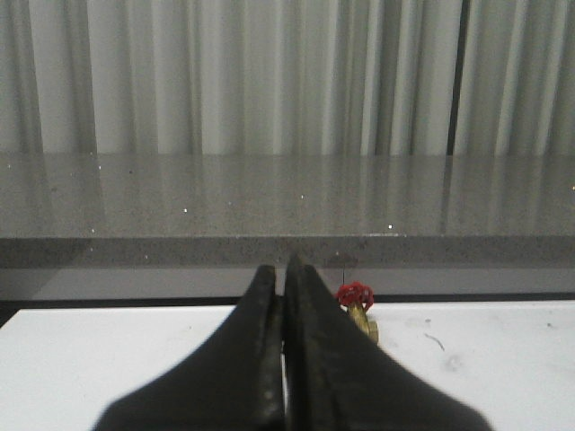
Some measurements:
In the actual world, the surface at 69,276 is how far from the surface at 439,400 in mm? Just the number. 602
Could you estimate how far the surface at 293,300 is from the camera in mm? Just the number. 111
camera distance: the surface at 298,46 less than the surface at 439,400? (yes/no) No
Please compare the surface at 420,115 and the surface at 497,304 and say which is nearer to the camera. surface at 497,304
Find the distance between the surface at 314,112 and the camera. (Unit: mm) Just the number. 1179
